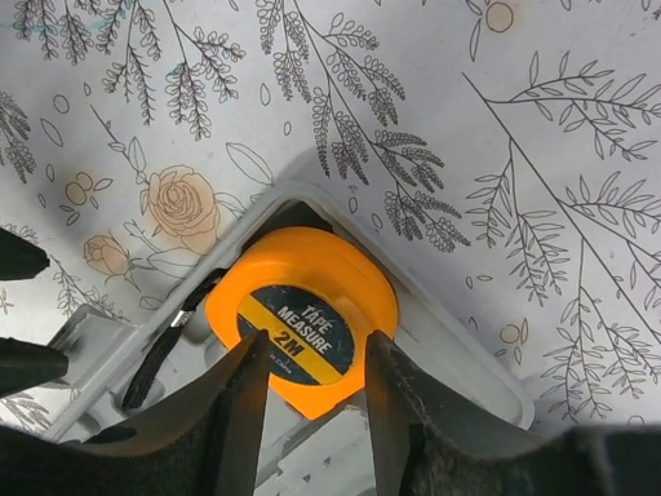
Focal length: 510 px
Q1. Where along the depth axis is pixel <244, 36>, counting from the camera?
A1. Close to 0.167 m.

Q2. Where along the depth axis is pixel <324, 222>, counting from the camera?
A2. Close to 0.162 m.

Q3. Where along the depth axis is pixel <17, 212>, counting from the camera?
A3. Close to 0.194 m.

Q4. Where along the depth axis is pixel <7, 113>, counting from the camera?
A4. Close to 0.183 m.

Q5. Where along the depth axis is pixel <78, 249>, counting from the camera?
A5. Close to 0.196 m.

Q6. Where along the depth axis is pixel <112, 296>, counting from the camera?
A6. Close to 0.200 m.

